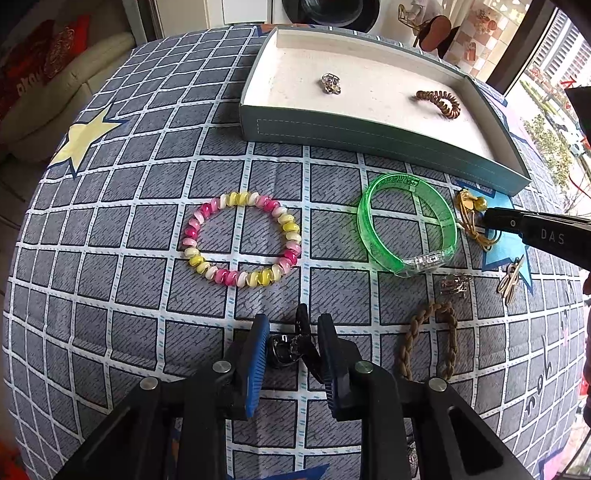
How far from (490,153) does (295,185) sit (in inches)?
9.62

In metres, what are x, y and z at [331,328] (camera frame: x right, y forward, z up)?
(0.016, 0.099, -0.038)

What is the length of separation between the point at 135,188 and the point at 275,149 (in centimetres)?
11.5

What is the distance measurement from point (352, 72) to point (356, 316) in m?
0.27

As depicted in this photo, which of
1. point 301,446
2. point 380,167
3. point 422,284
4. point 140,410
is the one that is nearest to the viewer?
point 140,410

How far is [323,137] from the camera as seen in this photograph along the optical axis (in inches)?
6.71

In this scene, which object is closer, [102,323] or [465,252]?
[102,323]

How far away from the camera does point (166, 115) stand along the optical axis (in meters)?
0.19

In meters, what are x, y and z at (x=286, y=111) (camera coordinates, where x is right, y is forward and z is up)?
(-0.006, 0.148, 0.087)

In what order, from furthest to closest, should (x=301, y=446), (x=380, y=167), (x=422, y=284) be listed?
(x=380, y=167), (x=422, y=284), (x=301, y=446)

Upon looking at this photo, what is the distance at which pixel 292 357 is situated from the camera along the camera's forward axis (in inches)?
4.57

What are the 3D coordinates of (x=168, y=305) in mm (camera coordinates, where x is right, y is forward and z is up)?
(-77, 127, -38)

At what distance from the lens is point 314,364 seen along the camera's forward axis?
113mm

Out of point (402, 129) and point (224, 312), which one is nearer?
point (224, 312)

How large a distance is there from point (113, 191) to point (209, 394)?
183mm

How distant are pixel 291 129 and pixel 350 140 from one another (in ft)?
0.15

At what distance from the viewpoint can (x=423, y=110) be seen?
0.21m

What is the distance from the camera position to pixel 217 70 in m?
0.23

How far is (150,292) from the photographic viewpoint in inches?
5.11

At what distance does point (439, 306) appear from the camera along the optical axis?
13.1 centimetres

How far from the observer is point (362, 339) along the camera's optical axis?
0.420 ft

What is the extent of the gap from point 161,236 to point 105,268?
0.05m

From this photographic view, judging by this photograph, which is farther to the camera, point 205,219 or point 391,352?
point 205,219
